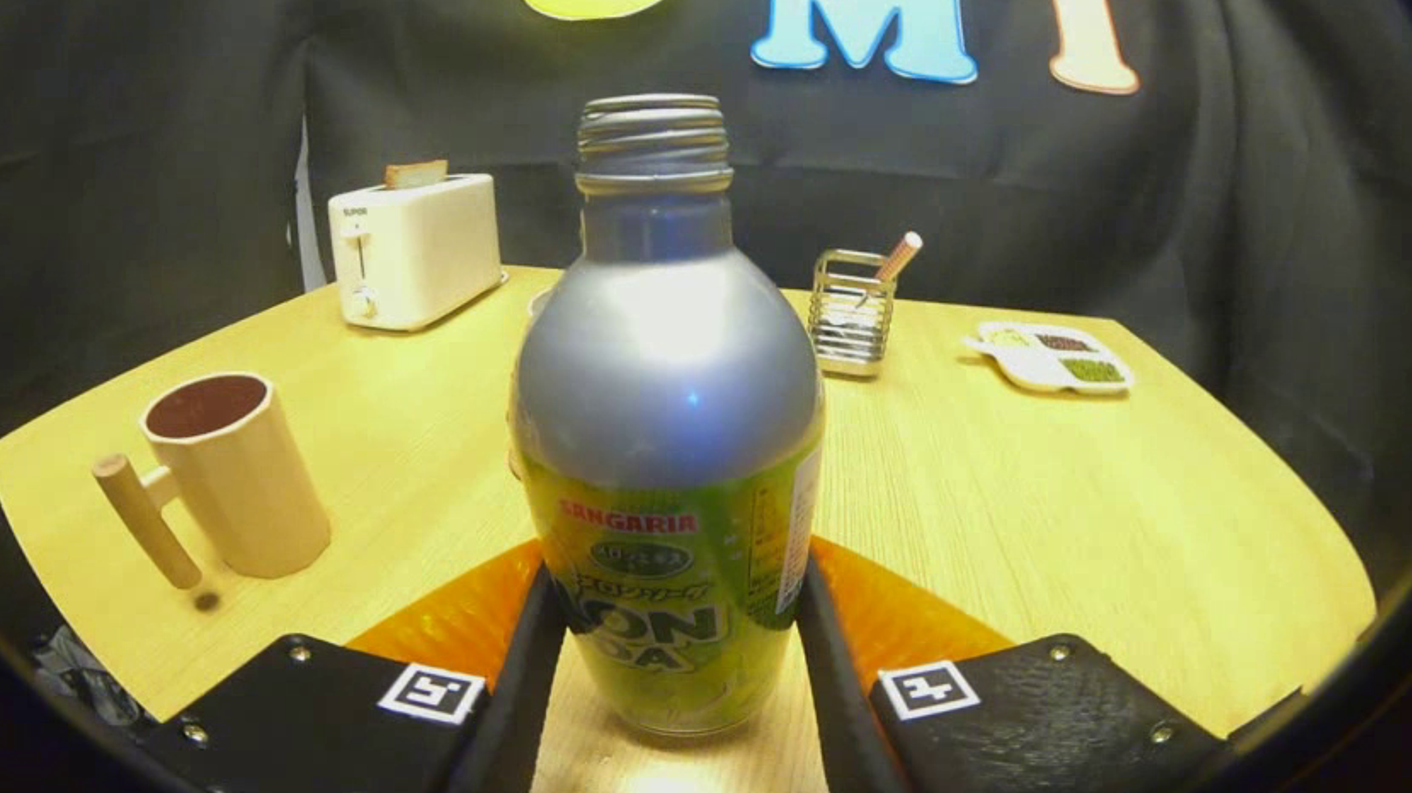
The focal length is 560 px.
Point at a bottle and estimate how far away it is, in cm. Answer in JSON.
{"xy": [671, 388], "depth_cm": 8.5}
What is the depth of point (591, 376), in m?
0.09
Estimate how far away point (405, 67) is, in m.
0.86
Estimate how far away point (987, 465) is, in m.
0.32
